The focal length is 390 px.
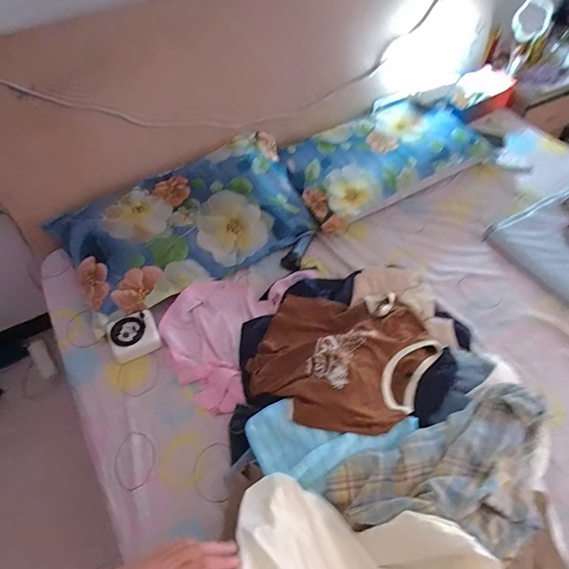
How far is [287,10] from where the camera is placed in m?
1.121

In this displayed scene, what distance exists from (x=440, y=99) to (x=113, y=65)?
1.214 m

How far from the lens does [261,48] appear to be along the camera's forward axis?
3.806 feet

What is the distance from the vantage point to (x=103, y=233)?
107.2 centimetres

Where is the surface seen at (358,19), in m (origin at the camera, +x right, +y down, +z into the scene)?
(0.245, -0.880, 1.302)

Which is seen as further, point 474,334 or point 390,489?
point 474,334

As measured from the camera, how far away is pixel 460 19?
5.129 feet

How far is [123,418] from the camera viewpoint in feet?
3.076

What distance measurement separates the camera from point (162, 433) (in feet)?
2.982

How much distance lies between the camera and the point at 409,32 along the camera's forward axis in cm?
146.2

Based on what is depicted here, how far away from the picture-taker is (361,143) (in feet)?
4.586

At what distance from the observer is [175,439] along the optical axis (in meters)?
0.895

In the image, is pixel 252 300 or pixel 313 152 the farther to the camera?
pixel 313 152

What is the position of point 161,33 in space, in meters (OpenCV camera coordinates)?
(-0.324, -0.659, 1.028)

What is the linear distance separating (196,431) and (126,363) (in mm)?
266

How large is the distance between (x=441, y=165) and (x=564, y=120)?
1.202 metres

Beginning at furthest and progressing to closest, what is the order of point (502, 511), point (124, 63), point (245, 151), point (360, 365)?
point (245, 151) > point (124, 63) > point (360, 365) > point (502, 511)

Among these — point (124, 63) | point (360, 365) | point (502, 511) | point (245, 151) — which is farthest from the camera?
point (245, 151)

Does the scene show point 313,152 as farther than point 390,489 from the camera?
Yes

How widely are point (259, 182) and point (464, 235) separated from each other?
0.674 meters

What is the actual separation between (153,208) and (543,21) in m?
1.987

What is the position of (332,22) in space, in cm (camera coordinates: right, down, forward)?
(15.2, -83.4, 124.7)

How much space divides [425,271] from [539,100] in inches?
52.49
